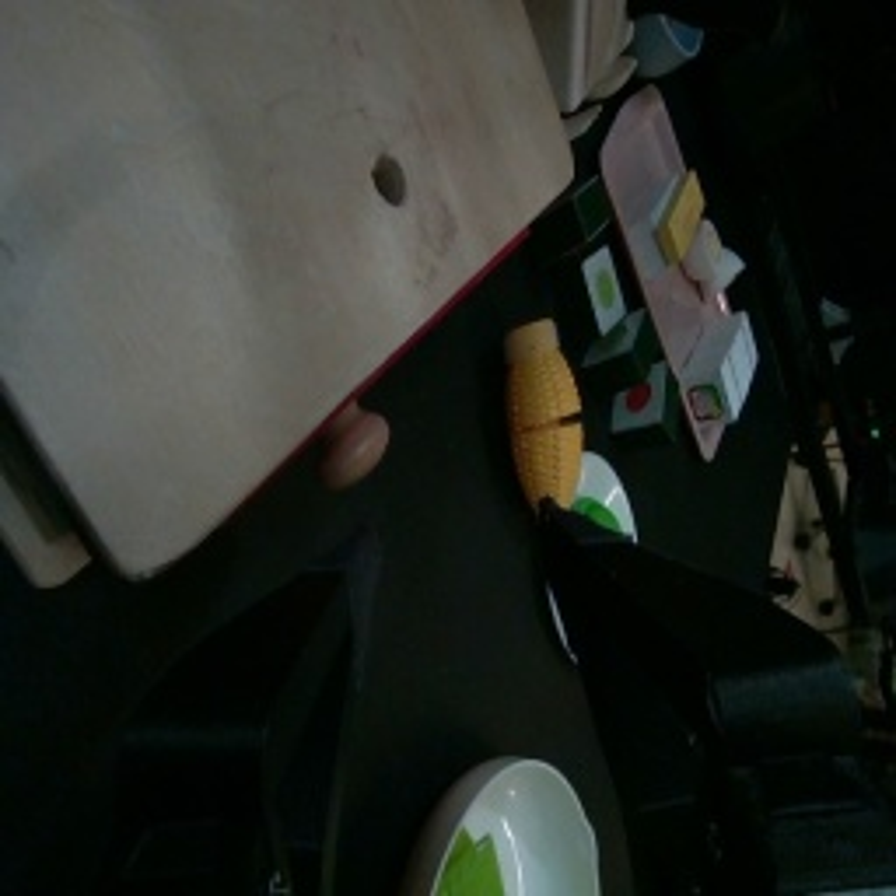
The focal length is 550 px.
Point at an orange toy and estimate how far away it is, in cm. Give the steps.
Location: (544, 397)
Endpoints: (508, 417), (578, 410)
Apparent size = √((578 − 508)² + (417 − 410)²) = 70 px
Physical size ≈ 3.5 cm
Depth = focal length × physical size / apparent size = 550 × 3.5 / 70 = 27.5 cm
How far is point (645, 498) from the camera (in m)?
0.395
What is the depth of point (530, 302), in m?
0.322
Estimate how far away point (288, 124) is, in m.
0.096
